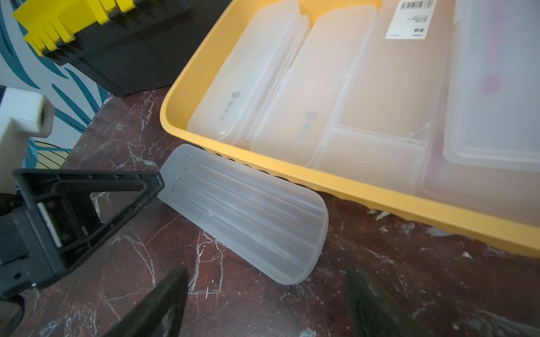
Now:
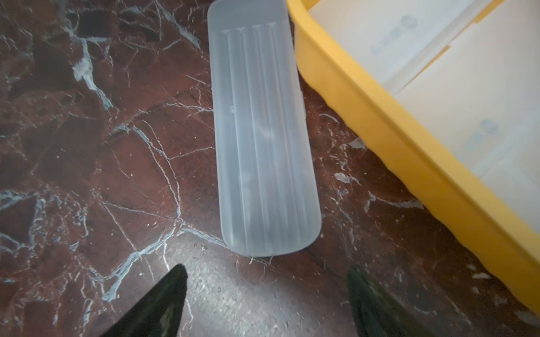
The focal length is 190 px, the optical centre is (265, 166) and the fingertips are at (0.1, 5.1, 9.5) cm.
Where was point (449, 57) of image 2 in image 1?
[281, 91]
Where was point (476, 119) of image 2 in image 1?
[302, 115]
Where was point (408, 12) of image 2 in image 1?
[234, 90]
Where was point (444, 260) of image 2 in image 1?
[348, 218]
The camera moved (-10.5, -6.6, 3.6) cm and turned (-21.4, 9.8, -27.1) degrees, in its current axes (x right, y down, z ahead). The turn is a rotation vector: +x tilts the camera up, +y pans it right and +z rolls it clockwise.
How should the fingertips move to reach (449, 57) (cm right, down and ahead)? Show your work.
In image 1: (281, 91)
Lens distortion: small
With the camera's turn undone = (281, 91) rotated by (21.4, -9.8, 27.1) degrees = (308, 8)
Disparity in x = 308 - 449 = -141 px
Pixels from centre = 308 - 265 = 43 px
Depth = (focal length * move right - pixels from centre * move ahead) / disparity = (190 * (-10.5) - 43 * 3.6) / (-141) = (-1995 - 154.8) / (-141) = -2149.8 / (-141) = 15.2 cm
Right of the camera ~ 14.9 cm
Down from the camera ~ -8.1 cm
Offset = (right, down, depth) - fingertips = (14.9, -8.1, 15.2) - (0.1, 5.1, 9.5) = (14.8, -13.2, 5.7) cm
Between the fingers? no
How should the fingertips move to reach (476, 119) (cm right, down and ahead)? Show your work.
In image 1: (302, 115)
Lens distortion: small
With the camera's turn undone = (302, 115) rotated by (21.4, -9.8, 27.1) degrees = (313, 52)
Disparity in x = 313 - 476 = -163 px
Pixels from centre = 313 - 265 = 48 px
Depth = (focal length * move right - pixels from centre * move ahead) / disparity = (190 * (-10.5) - 48 * 3.6) / (-163) = (-1995 - 172.8) / (-163) = -2167.8 / (-163) = 13.3 cm
Right of the camera ~ 14.8 cm
Down from the camera ~ -3.1 cm
Offset = (right, down, depth) - fingertips = (14.8, -3.1, 13.3) - (0.1, 5.1, 9.5) = (14.7, -8.2, 3.8) cm
Between the fingers? no
